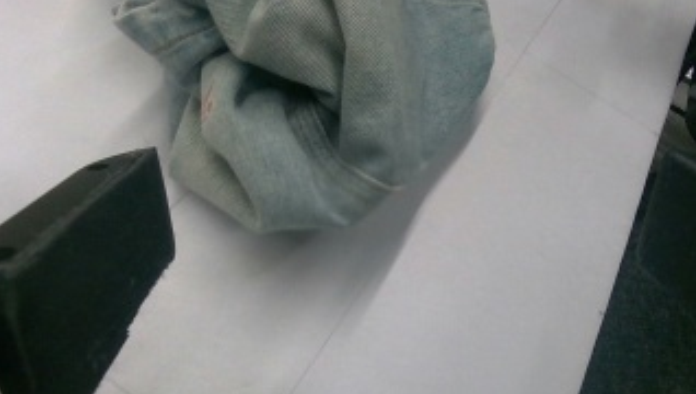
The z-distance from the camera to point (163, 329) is 19.2 centimeters.
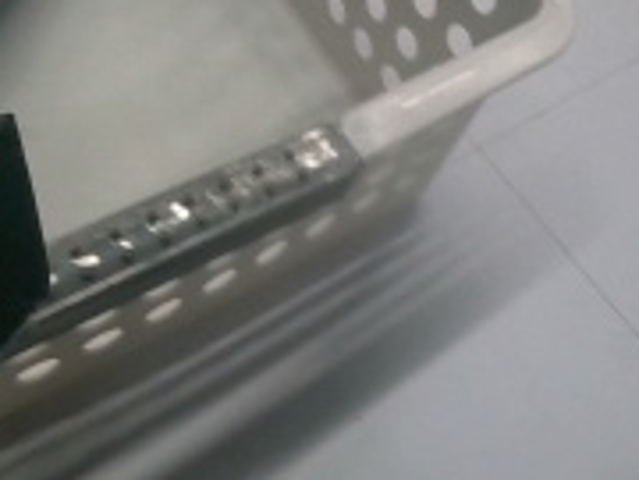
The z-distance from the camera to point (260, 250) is 17.7 centimeters.
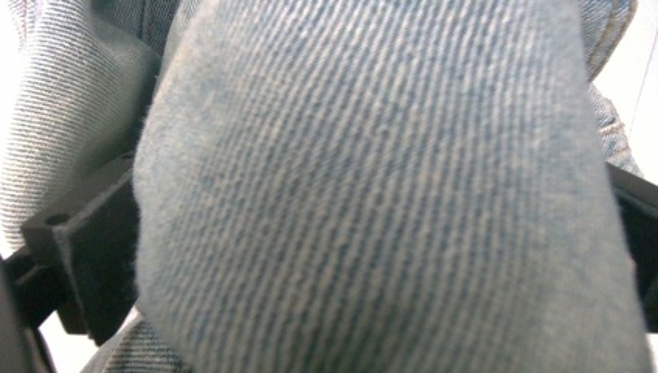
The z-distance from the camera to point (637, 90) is 18.0 centimeters.
